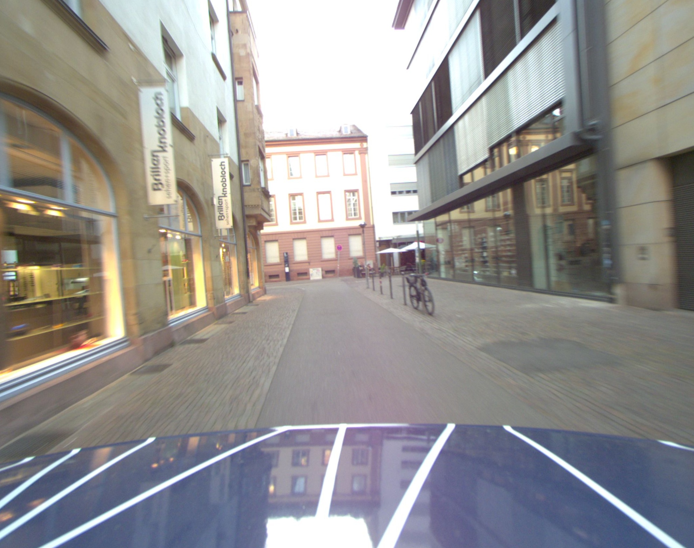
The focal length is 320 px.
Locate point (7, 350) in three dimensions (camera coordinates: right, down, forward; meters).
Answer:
(-3.93, 0.88, 3.66)

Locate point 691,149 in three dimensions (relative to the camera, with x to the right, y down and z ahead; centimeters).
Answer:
(615, -224, 573)

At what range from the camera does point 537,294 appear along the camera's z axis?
33.9 ft

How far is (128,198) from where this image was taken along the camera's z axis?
213 inches

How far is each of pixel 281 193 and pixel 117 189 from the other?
86.5ft

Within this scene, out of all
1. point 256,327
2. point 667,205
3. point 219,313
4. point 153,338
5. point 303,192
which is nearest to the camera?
point 153,338

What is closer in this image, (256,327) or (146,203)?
(146,203)

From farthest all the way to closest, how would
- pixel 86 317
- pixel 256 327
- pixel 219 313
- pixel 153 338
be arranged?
1. pixel 219 313
2. pixel 256 327
3. pixel 153 338
4. pixel 86 317

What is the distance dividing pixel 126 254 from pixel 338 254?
1021 inches

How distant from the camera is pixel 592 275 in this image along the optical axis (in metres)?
11.3

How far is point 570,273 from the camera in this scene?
1010cm

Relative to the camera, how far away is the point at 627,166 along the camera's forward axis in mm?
6925

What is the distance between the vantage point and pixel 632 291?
7.15 metres

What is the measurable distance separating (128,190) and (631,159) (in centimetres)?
999

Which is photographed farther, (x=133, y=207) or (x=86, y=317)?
(x=133, y=207)

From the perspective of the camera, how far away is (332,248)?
31.4 meters

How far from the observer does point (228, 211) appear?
9.63 m

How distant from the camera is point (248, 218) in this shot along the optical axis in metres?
14.4

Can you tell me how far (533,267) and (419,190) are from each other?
36.7 feet

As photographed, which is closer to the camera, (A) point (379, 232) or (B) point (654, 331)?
(B) point (654, 331)

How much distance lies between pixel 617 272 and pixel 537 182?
13.8ft

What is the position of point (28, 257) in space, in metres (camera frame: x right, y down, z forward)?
(-12.02, -0.65, 11.82)

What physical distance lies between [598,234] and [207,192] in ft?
34.7
